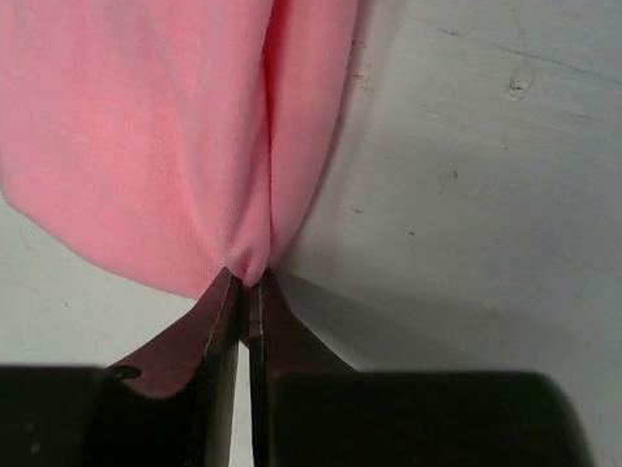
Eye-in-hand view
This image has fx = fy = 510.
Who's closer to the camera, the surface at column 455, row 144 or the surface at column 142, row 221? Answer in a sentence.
Of the surface at column 455, row 144 and the surface at column 142, row 221, the camera is closer to the surface at column 455, row 144.
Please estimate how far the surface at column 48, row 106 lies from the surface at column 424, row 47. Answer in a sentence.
distance from the surface at column 48, row 106 to the surface at column 424, row 47 is roughly 119 millimeters
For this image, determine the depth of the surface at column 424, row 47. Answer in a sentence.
Along the camera's viewing axis, the surface at column 424, row 47 is 96 millimeters out.
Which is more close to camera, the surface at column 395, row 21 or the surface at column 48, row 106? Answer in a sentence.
Between the surface at column 48, row 106 and the surface at column 395, row 21, the nearer to the camera turns out to be the surface at column 395, row 21.
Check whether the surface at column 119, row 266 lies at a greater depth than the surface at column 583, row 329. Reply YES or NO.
YES.
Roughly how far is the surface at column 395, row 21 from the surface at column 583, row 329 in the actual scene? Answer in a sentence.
The direct distance between the surface at column 395, row 21 and the surface at column 583, row 329 works out to 69 millimeters.
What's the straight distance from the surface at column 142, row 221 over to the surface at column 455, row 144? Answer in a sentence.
The segment joining the surface at column 142, row 221 and the surface at column 455, row 144 has a length of 93 millimeters.
